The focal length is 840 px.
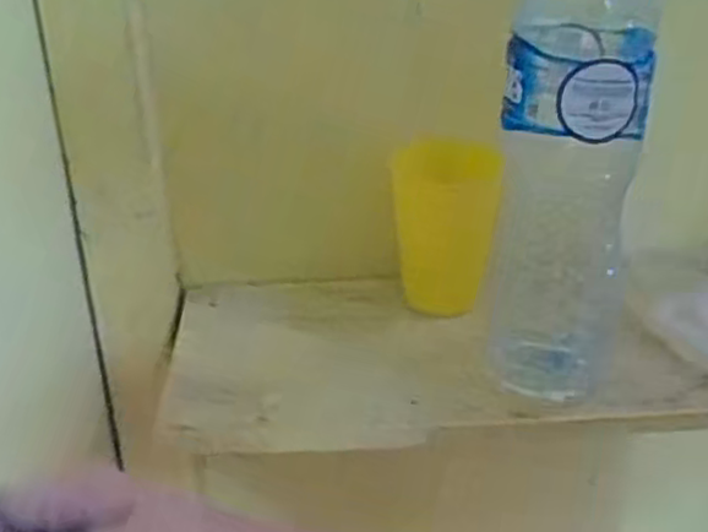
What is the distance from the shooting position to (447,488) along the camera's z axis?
0.731m

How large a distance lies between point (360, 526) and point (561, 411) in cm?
26.5

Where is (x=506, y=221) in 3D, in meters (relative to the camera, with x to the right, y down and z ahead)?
(0.094, -0.028, 0.512)

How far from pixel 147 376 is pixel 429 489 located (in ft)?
0.841

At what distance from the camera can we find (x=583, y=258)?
51.3 cm

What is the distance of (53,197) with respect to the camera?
59.7 centimetres

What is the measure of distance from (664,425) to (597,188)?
0.176m

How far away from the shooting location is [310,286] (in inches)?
26.49

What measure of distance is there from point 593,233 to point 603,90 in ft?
0.322

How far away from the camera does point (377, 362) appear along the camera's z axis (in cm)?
58.5

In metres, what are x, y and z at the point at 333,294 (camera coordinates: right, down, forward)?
(-0.015, 0.022, 0.660)

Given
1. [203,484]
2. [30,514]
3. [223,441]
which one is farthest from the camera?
[203,484]

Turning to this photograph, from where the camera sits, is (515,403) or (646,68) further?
(515,403)

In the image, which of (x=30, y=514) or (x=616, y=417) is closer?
(x=30, y=514)

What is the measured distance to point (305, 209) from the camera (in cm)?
70.0

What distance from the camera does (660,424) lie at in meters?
0.545

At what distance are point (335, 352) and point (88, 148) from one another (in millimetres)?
222

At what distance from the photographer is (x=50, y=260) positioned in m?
0.602

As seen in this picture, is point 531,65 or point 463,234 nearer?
point 531,65

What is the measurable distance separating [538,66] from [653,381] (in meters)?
0.244

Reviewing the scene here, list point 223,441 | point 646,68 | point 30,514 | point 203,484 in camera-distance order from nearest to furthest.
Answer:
point 30,514, point 646,68, point 223,441, point 203,484

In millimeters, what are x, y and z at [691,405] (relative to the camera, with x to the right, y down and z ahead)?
(224, 92, 546)

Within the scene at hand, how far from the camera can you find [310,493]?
709 mm
